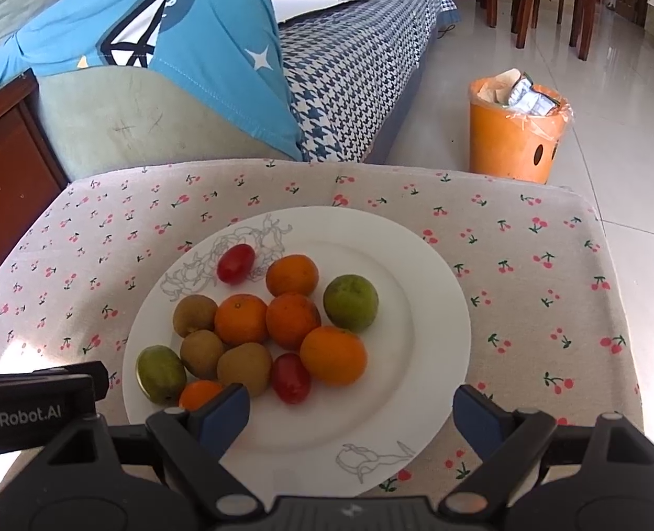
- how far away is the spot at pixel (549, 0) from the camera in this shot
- The camera is 2154 mm from the spot at pixel (549, 0).
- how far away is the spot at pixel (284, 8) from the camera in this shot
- The camera is 734 mm from the spot at pixel (284, 8).
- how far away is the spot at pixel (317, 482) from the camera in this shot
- The camera is 156 mm from the spot at pixel (317, 482).
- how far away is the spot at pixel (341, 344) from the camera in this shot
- The camera is 183 mm from the spot at pixel (341, 344).
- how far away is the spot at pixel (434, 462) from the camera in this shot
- The camera is 166 mm from the spot at pixel (434, 462).
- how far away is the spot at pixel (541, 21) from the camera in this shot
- The camera is 2041 mm from the spot at pixel (541, 21).
